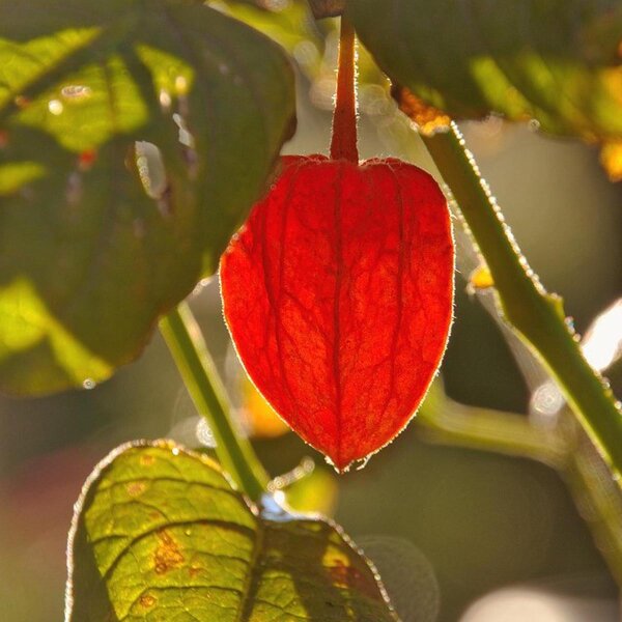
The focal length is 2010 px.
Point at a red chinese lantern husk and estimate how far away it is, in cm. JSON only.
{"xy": [341, 293], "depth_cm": 33.1}
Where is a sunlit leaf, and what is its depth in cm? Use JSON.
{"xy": [206, 552], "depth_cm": 37.4}
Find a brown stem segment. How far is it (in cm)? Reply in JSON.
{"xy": [345, 100], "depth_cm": 35.1}
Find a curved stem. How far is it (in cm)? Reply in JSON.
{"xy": [211, 400], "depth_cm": 41.0}
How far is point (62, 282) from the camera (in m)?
0.283
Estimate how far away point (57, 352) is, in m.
0.287
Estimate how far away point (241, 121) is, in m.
0.289
